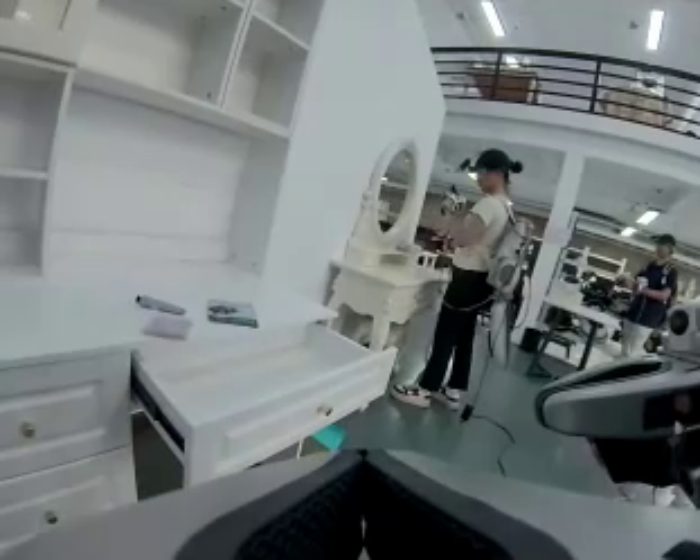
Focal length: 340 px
**Question:** Estimate the extra distance from the camera to point (599, 30) compared with point (295, 302).
A: 567 mm
B: 1097 mm
C: 4105 mm
D: 2122 mm
**Answer:** D

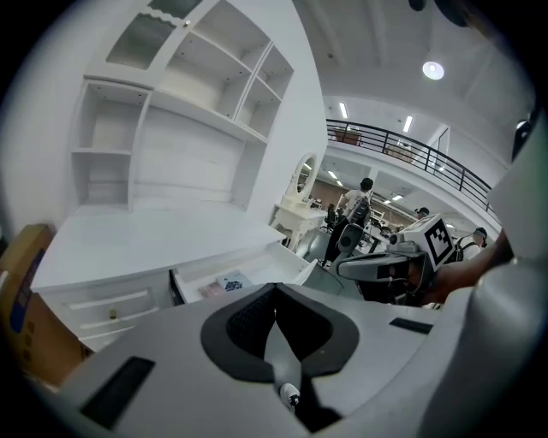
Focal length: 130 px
**Question:** Estimate the extra distance from the camera to point (372, 246) compared with point (292, 105).
A: 2590 mm
B: 548 mm
C: 919 mm
D: 1543 mm
**Answer:** D

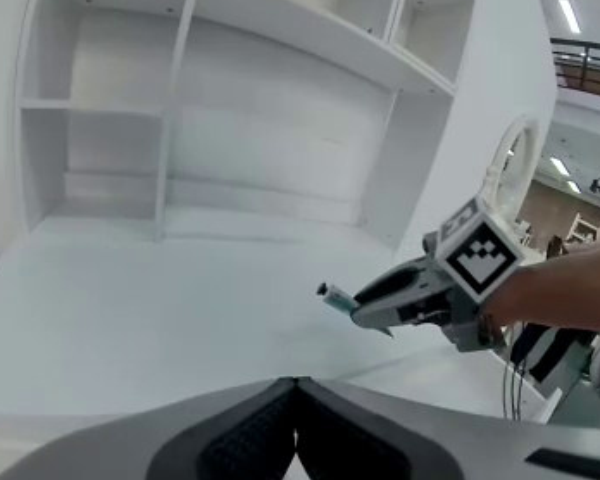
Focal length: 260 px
**Question:** Estimate the extra distance from the camera to point (264, 80) compared with point (83, 363).
A: 446 mm
B: 243 mm
**Answer:** A

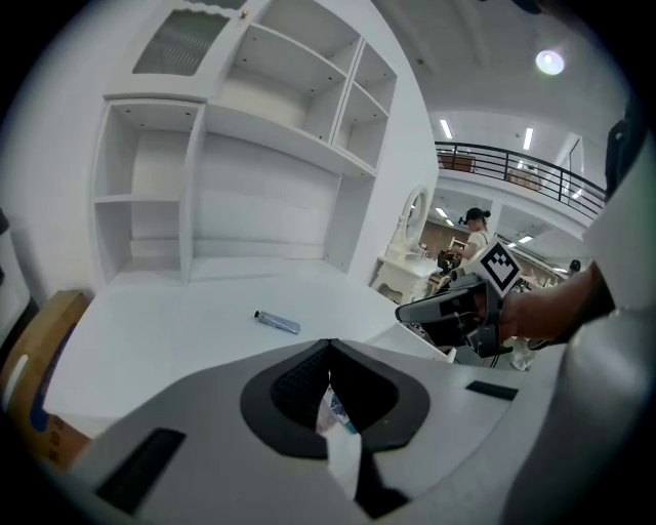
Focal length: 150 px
**Question:** Estimate the extra distance from the camera to point (418, 218) compared with point (241, 335).
A: 4329 mm
B: 1510 mm
C: 2557 mm
**Answer:** B

